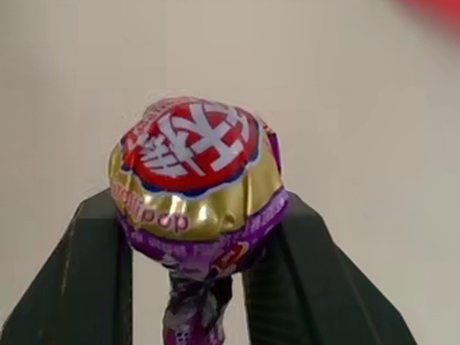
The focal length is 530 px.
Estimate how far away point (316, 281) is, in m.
0.067
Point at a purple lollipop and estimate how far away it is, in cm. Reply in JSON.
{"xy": [197, 185], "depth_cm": 7.1}
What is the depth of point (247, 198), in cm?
7.2
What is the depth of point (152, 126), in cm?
7.9
